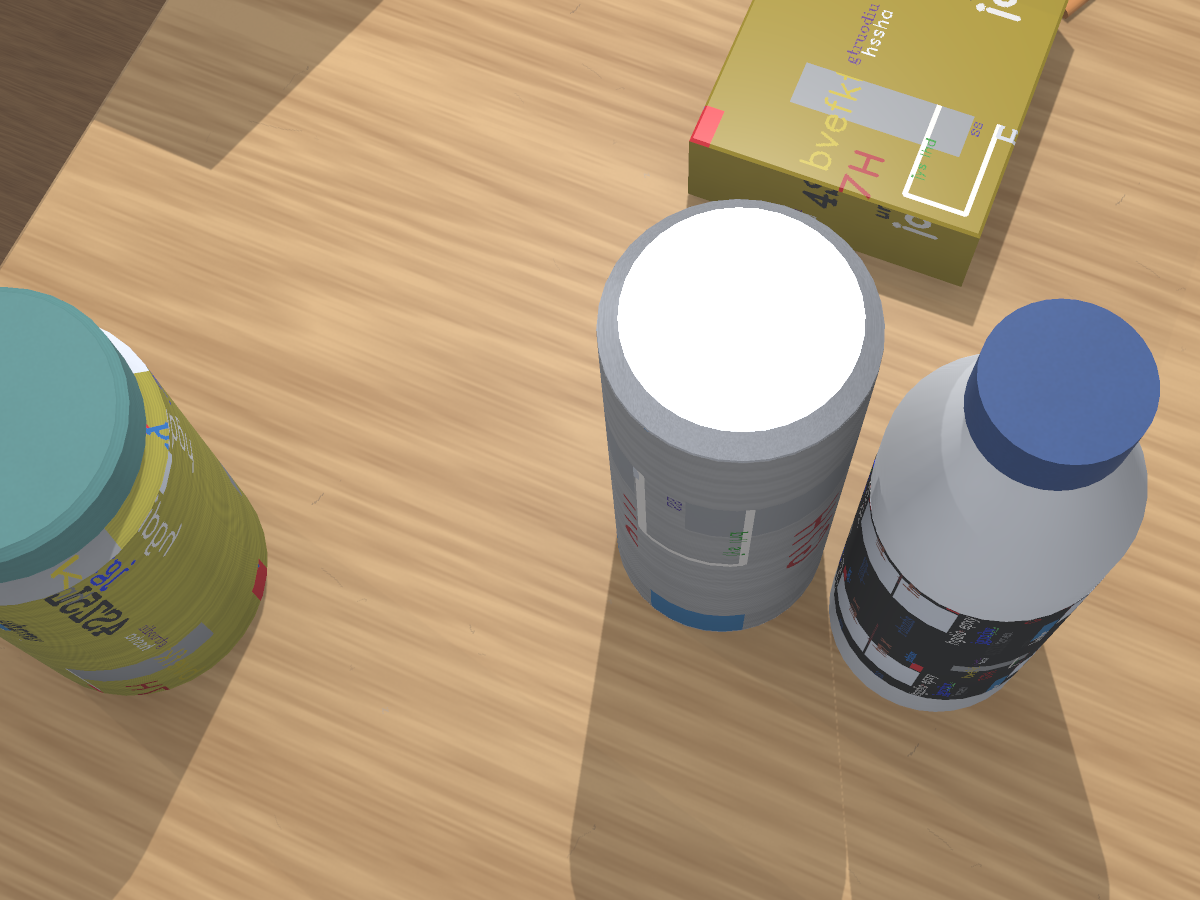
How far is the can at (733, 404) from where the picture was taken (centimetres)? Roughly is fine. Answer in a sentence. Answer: The camera is separated from the can at (733, 404) by 29 centimeters.
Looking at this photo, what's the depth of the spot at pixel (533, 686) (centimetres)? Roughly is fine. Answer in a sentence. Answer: Along the camera's viewing axis, the spot at pixel (533, 686) is 41 centimeters out.
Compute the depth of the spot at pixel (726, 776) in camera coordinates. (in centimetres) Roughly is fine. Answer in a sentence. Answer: Measured from the camera, the spot at pixel (726, 776) is 40 centimeters away.
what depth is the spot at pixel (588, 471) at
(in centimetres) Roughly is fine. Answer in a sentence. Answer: The depth of the spot at pixel (588, 471) is 43 centimeters.
